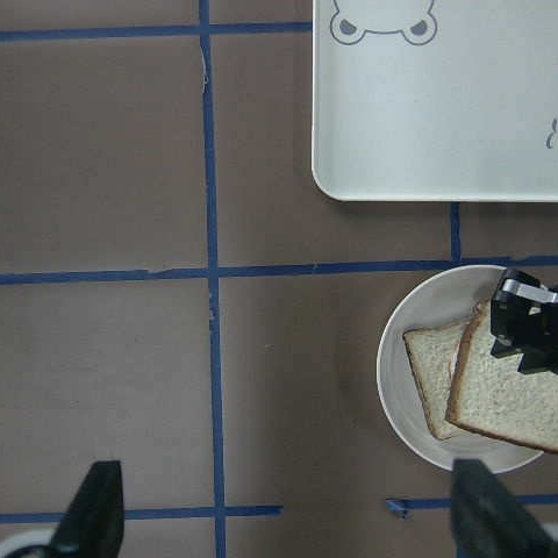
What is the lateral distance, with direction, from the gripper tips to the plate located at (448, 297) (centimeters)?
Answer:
It's 18.6 centimeters to the right.
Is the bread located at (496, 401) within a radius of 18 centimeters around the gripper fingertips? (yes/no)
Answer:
No.
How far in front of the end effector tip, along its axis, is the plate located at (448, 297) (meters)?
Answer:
Still 0.367 meters.
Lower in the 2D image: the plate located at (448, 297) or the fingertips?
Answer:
In the 2D image, the fingertips appear lower than the plate located at (448, 297).
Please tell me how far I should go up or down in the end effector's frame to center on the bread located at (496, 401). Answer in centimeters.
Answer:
Move 8.5 centimeters down.
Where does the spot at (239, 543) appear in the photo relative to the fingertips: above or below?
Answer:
In the photo, the spot at (239, 543) is below the fingertips.
